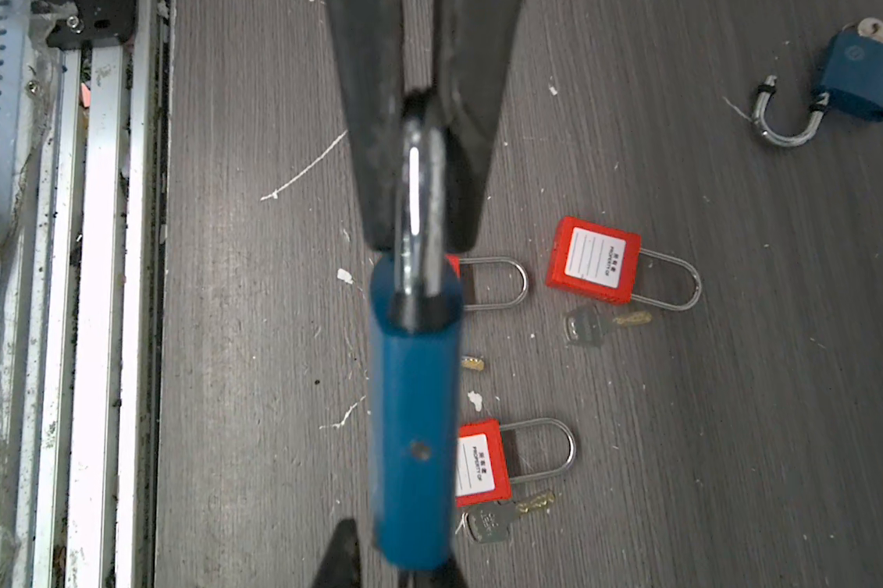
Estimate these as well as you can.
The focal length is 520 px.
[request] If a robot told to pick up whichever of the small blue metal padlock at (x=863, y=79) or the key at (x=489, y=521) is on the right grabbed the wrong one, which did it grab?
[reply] the key
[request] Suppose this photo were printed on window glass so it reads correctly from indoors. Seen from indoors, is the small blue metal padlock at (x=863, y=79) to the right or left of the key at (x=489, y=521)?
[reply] right
